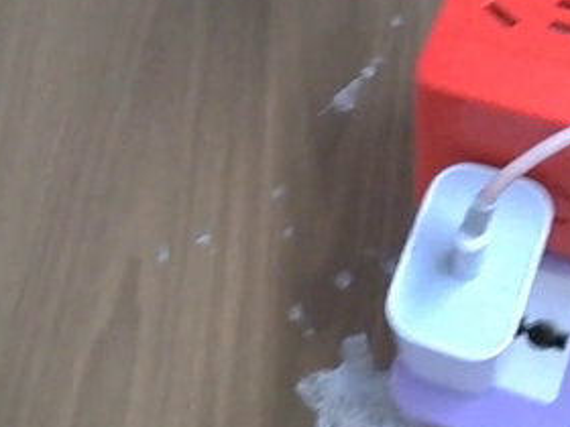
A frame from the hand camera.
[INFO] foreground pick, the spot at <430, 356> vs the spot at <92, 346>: spot at <430, 356>
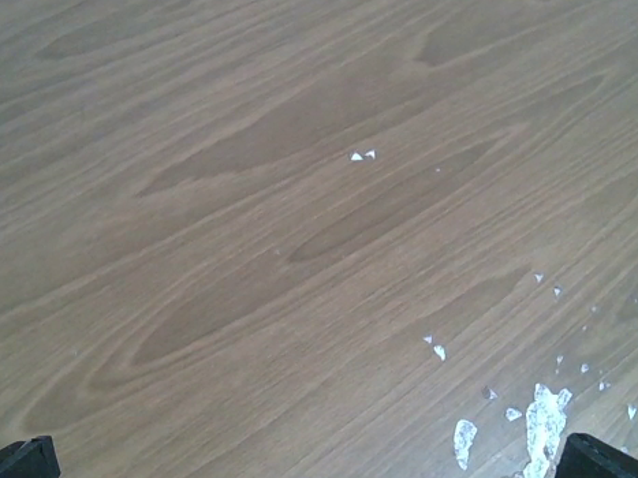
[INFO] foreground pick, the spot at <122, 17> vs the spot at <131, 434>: spot at <131, 434>
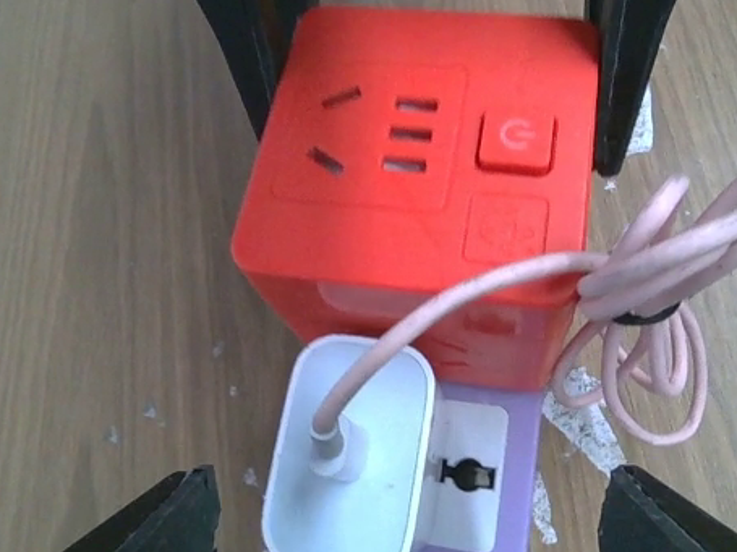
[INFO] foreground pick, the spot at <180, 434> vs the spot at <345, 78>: spot at <345, 78>
